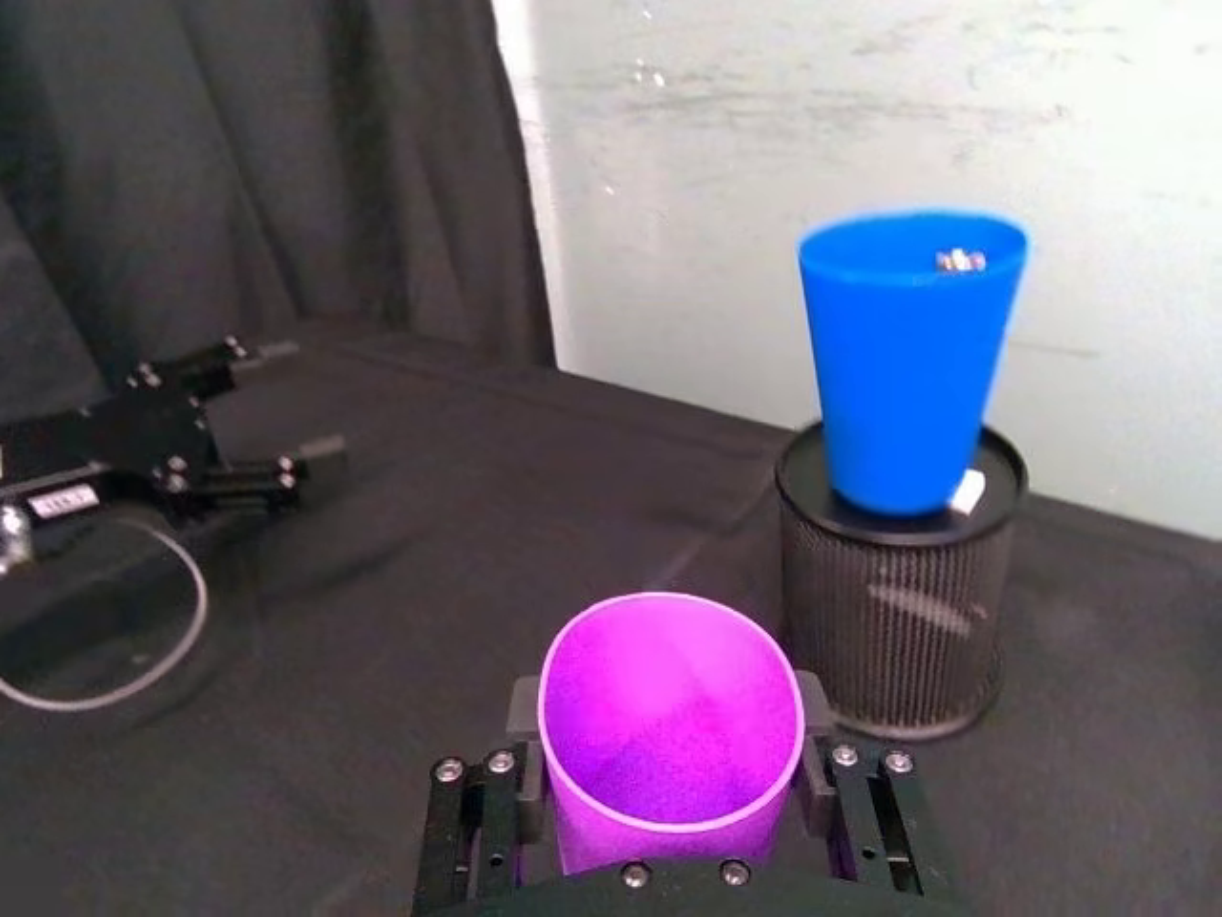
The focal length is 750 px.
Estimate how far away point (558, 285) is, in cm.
98.6
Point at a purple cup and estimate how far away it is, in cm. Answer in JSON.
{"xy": [673, 721], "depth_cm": 17.2}
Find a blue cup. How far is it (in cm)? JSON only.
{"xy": [905, 333], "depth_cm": 19.9}
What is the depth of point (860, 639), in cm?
26.4
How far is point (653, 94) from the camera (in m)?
0.772
